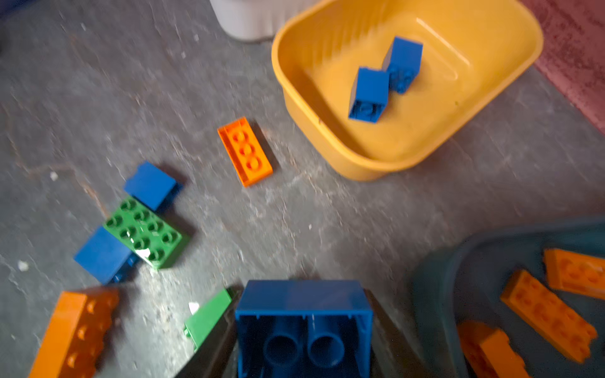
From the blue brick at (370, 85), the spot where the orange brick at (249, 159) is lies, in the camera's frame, 12.2 cm left, 6.9 cm down and 0.0 cm forward.
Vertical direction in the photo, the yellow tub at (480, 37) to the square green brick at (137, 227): down.
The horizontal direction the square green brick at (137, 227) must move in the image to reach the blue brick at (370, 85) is right.
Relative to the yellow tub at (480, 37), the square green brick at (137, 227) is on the left in the image.
